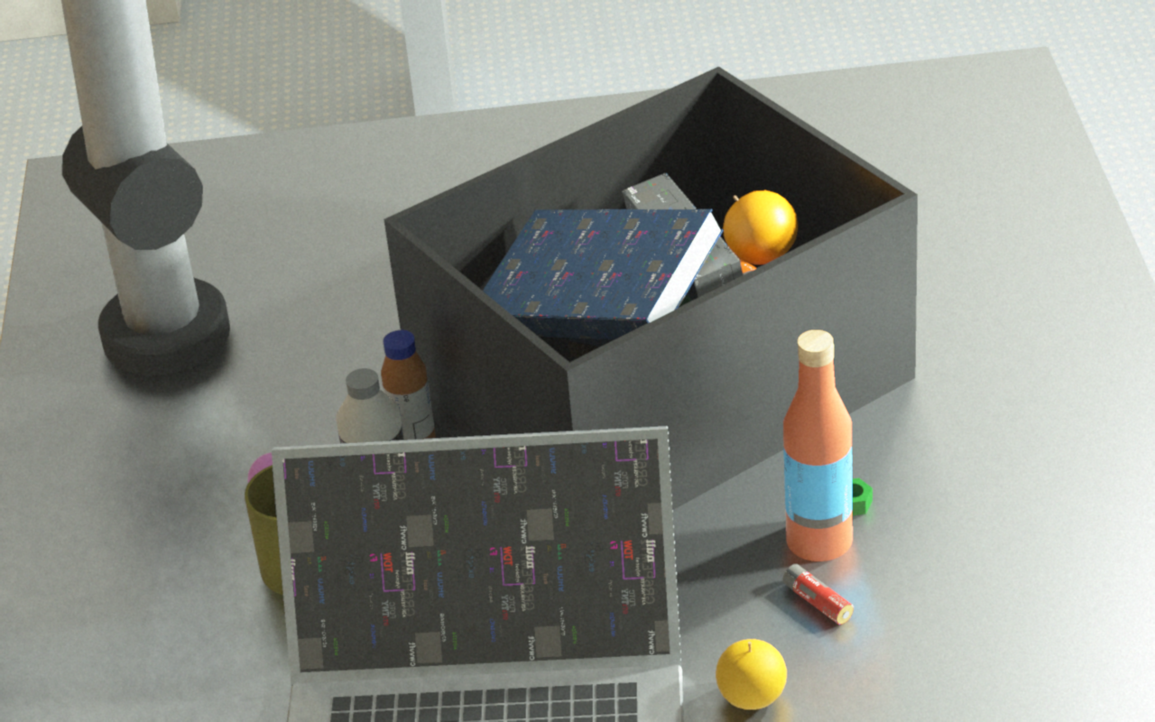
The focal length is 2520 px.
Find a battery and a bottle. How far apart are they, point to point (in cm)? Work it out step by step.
Battery: at (817, 594), depth ≈ 222.4 cm
Bottle: at (817, 458), depth ≈ 220.7 cm
Offset across the image ≈ 12.1 cm
Depth offset = 222.4 - 220.7 = 1.7 cm
Distance = √(offset across the image² + depth offset²) = √(12.1² + 1.7²) = 12.2 cm
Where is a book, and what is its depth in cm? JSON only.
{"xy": [601, 269], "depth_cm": 233.4}
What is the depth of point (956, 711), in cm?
212.8
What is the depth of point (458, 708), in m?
2.156
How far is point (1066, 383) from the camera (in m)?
2.454
